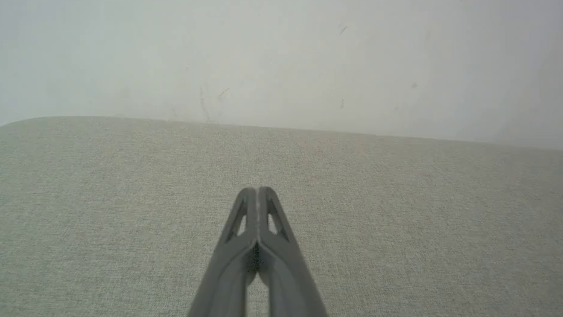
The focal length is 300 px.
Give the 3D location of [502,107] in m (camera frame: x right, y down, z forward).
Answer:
(0.441, -0.103, 0.602)

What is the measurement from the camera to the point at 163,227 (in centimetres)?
24.4

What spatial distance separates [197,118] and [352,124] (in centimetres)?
30.9

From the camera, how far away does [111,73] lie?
509 mm

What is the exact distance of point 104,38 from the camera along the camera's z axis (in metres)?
0.474

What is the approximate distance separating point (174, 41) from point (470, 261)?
49.7 centimetres

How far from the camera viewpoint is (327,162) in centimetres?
33.5

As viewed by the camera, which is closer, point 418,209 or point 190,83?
point 418,209

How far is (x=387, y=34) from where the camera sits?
50.5 cm

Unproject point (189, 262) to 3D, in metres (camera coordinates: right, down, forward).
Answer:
(-0.069, 0.078, 0.218)

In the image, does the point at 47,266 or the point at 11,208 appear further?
the point at 11,208

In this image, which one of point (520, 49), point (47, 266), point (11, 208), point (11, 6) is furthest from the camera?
point (520, 49)

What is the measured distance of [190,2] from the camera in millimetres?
453

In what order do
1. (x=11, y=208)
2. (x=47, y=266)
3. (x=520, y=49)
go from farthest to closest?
(x=520, y=49), (x=11, y=208), (x=47, y=266)

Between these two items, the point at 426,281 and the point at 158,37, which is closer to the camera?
the point at 426,281

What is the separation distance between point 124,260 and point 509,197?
35.8cm

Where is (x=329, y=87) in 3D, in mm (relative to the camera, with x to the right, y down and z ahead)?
(88, -131, 554)

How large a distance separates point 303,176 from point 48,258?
228 mm

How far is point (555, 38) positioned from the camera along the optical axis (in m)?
0.525

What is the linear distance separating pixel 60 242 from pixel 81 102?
0.410 m

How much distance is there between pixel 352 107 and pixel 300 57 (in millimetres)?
143

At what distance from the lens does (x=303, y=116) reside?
58.5cm

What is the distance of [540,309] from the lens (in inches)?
7.95
